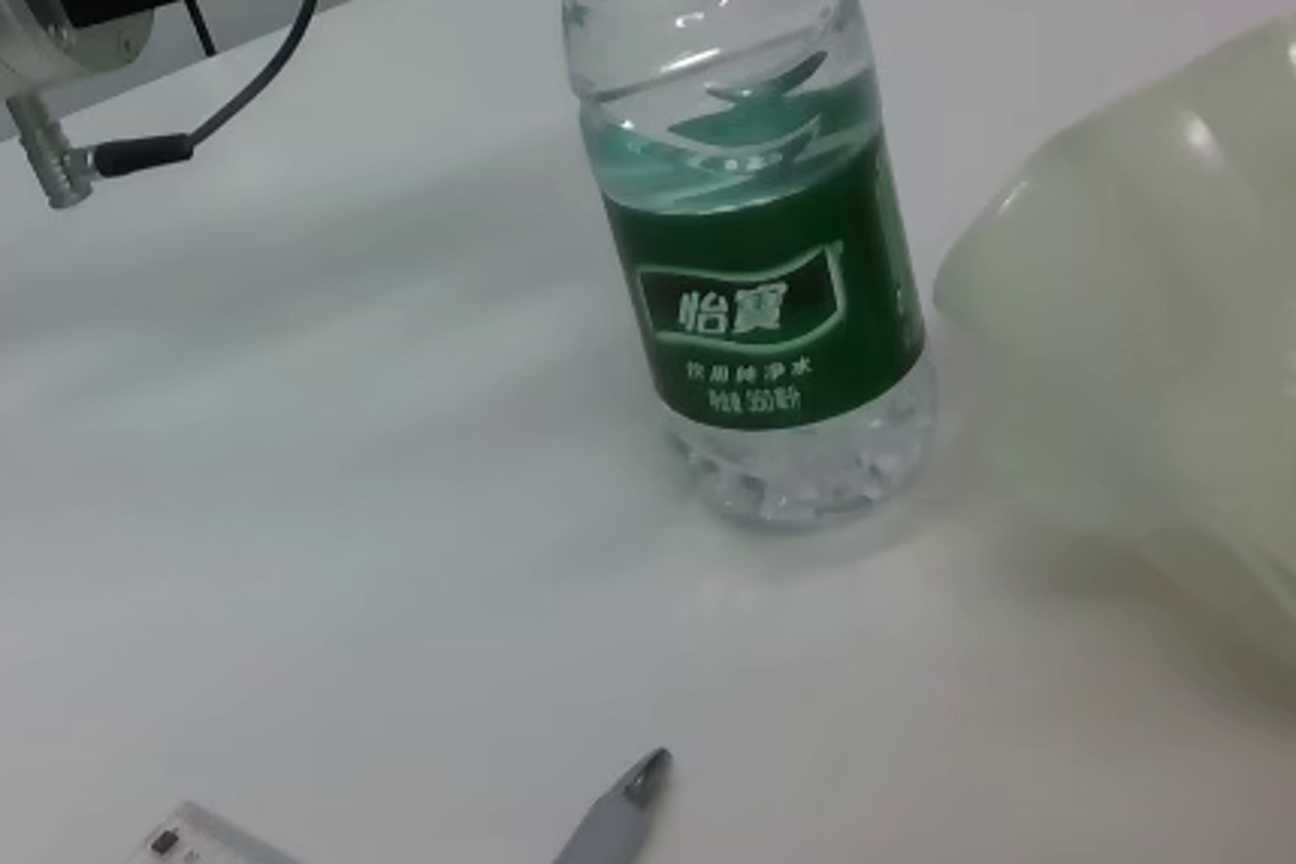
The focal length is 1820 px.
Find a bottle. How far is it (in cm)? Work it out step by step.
Position in the image: (711, 13)
Endpoints: (580, 127), (870, 68)
Apparent span = sqrt((870 - 580)^2 + (127 - 68)^2) = 296 px
Physical span: about 5.6 cm
Depth = focal length * physical span / apparent span = 1820 * 5.6 / 296 = 34.4 cm
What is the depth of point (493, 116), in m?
0.635
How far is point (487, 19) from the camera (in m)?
0.707
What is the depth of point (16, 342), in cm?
60.5
